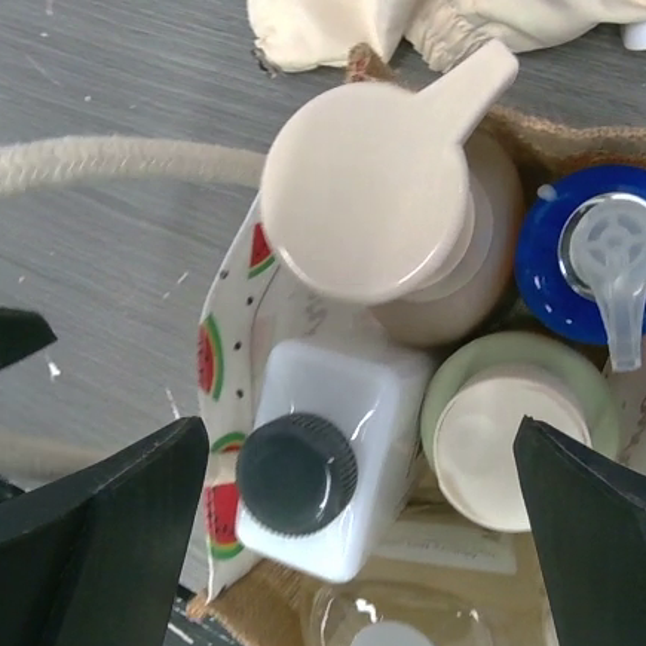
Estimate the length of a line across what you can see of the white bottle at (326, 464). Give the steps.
Actual span ≈ 8.0 cm
Endpoints: (295, 567), (366, 340)
Span in the image = √((366 - 295)² + (567 - 340)²) = 238 px
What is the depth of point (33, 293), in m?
0.415
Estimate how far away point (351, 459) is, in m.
0.181
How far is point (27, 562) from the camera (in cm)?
7.4
